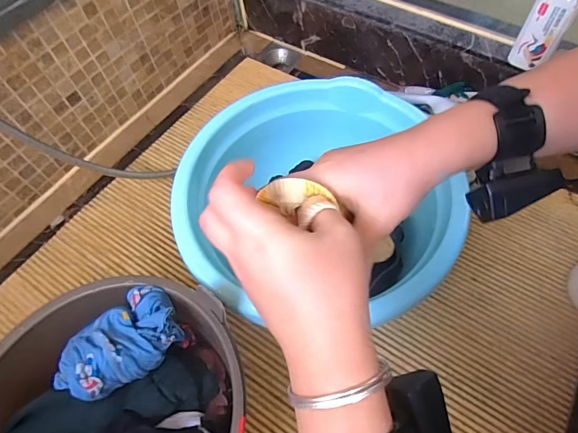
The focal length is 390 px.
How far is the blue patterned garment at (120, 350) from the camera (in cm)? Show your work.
Opposite edges: (54, 390), (171, 299)
Actual span ≈ 15.0 cm
Span in pixels = √((171 - 54)² + (390 - 299)²) = 148 px
Depth = focal length × actual span / span in pixels = 390 × 15.0 / 148 = 39.5 cm
